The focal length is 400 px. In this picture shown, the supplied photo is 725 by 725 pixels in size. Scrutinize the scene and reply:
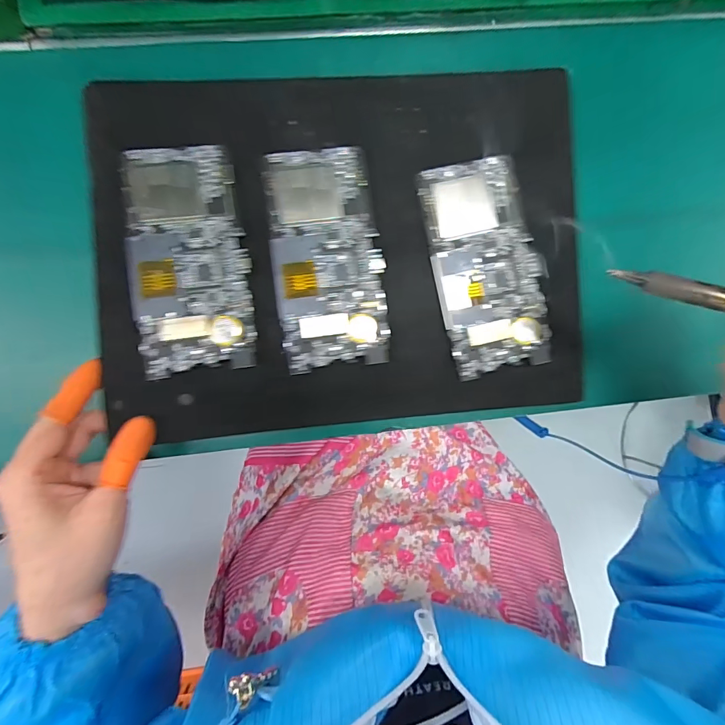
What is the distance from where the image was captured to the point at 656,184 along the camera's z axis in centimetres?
44.3

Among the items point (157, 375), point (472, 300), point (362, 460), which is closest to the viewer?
point (157, 375)

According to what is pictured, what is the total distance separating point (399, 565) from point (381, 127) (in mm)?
345

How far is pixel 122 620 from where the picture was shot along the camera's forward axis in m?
0.260

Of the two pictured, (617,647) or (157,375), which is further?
(617,647)

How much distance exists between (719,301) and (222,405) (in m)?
0.292

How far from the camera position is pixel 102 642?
245 millimetres

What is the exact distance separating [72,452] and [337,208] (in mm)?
239

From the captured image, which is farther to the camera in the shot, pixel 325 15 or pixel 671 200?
pixel 671 200

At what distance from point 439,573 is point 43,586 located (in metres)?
0.271

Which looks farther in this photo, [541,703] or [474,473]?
[474,473]

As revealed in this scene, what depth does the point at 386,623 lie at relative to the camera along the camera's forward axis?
249 mm

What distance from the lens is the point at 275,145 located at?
281 mm

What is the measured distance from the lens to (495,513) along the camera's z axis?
40.4cm

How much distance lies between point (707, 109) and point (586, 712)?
1.737 ft

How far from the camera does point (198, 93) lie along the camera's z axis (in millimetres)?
278

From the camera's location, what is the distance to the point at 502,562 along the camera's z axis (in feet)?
1.213

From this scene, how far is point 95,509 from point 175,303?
13.4cm

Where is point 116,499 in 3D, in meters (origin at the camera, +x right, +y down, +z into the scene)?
(-0.152, 0.084, 0.244)

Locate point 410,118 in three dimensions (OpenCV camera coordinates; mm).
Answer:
(35, -178, 289)

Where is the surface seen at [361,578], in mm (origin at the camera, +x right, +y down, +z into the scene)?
(-1, 182, 334)

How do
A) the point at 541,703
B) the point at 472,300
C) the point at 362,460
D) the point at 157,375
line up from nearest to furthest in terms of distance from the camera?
the point at 541,703 → the point at 157,375 → the point at 472,300 → the point at 362,460

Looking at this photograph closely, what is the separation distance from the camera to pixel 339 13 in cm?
28.1
